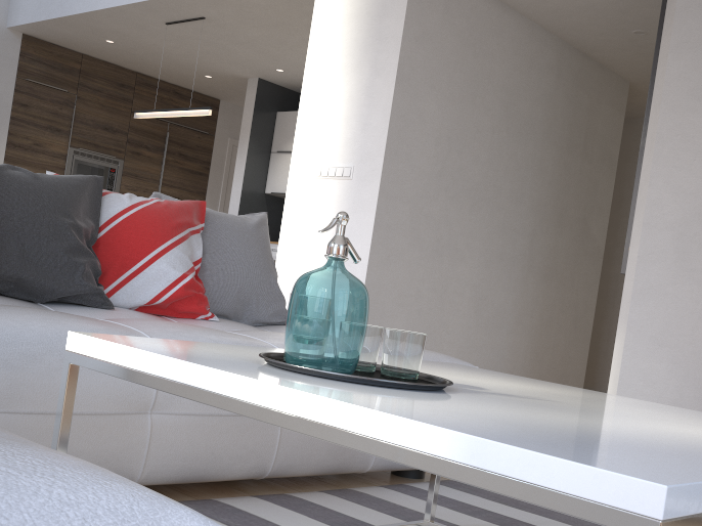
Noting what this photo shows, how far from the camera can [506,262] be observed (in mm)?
5875

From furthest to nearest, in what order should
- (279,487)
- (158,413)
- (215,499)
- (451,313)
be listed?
(451,313) > (279,487) > (215,499) > (158,413)

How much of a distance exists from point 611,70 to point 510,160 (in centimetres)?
141

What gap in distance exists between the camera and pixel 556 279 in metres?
6.33

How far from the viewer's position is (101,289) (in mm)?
2654

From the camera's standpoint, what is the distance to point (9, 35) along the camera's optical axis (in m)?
8.38

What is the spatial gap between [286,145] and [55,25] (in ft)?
7.34

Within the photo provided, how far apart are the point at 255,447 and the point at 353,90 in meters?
3.18

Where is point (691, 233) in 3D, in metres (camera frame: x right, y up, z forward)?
(1.71, 0.15, 4.51)

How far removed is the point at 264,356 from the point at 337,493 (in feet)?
4.02

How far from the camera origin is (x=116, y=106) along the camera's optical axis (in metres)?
9.18

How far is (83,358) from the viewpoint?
5.02 ft

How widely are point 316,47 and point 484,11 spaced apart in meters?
1.03

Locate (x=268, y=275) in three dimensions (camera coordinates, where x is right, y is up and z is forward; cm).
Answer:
(-29, -5, 328)

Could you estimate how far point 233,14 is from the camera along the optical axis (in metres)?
6.81

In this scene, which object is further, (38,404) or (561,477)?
(38,404)

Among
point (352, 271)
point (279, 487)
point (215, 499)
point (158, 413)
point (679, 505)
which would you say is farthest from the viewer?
point (352, 271)

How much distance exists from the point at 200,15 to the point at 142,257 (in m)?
4.55

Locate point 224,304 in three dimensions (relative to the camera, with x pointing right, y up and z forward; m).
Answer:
(-0.43, -0.14, 3.12)

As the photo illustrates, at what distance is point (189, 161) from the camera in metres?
9.85

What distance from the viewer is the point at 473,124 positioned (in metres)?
5.50

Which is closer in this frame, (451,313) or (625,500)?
(625,500)

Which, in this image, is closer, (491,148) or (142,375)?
(142,375)
